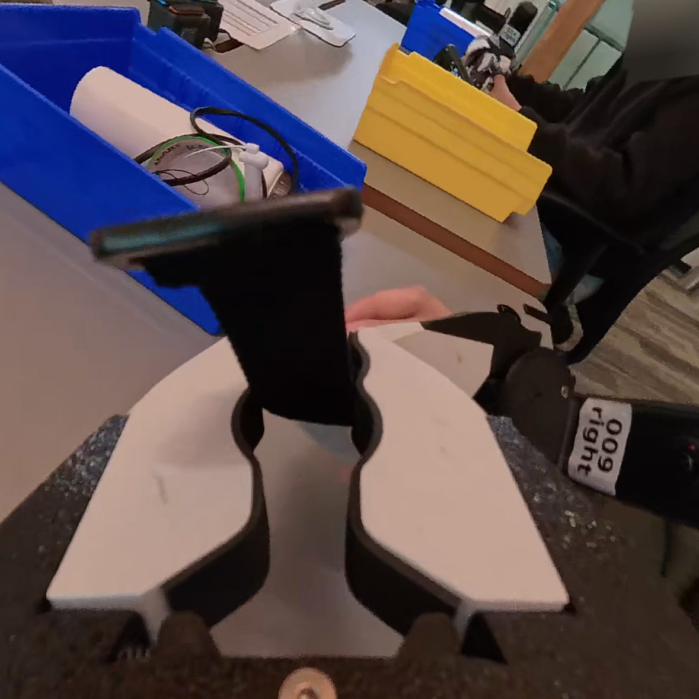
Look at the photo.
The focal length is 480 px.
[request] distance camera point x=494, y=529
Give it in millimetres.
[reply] 72 mm
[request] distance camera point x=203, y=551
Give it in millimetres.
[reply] 65 mm
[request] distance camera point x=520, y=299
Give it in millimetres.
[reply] 659 mm
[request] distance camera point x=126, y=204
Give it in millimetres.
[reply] 325 mm
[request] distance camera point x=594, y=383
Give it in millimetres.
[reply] 2183 mm
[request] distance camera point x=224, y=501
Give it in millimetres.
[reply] 73 mm
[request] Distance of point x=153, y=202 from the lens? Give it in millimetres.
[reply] 312 mm
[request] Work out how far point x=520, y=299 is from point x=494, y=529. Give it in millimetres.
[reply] 627 mm
